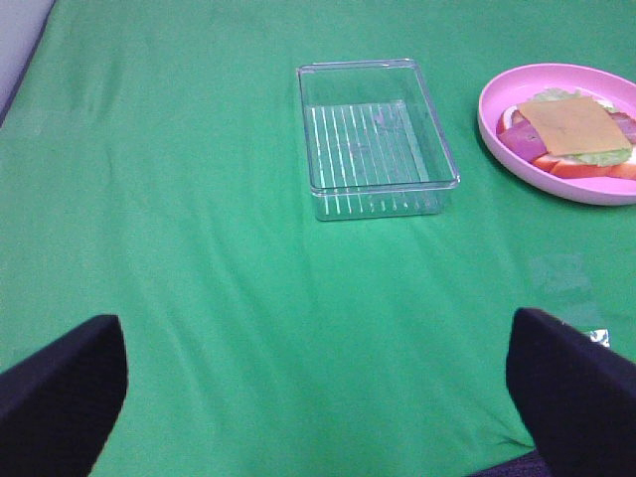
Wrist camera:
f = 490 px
[request] The spot at (79, 92) — depth? (in meters)
[reply] about 0.583m
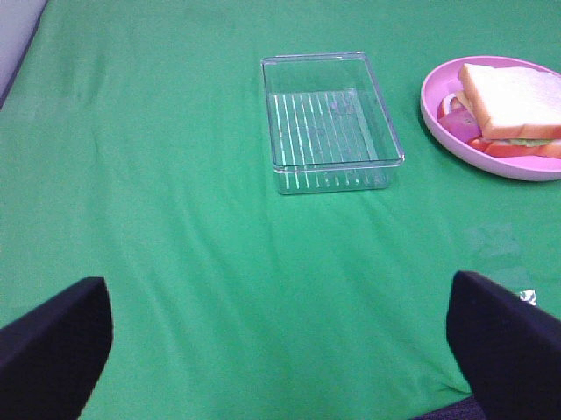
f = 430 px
[request] The spot at (323, 361) — depth? (in meters)
[reply] about 0.355m
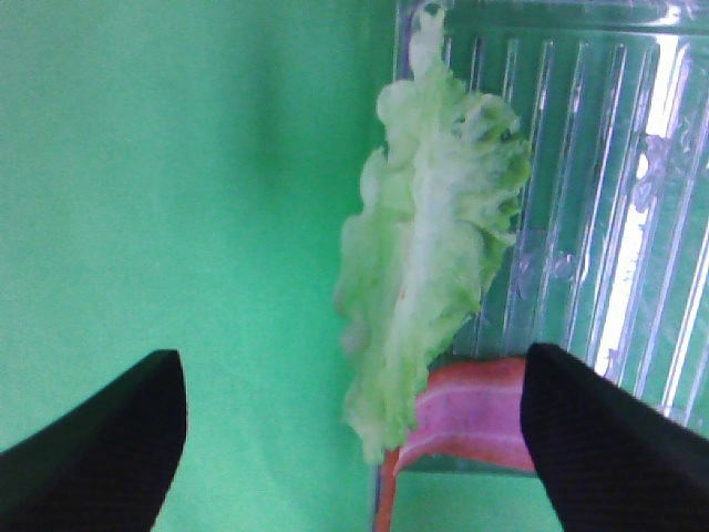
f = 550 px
[request] The spot at (145, 391) — depth? (in meters)
[reply] about 0.099m
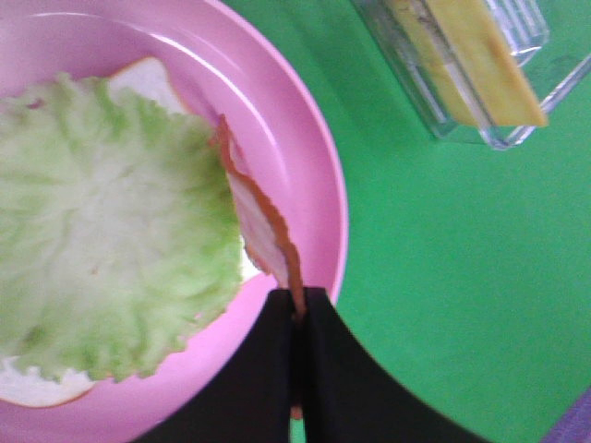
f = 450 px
[request] The spot at (315, 135) — depth? (in meters)
[reply] about 0.215m
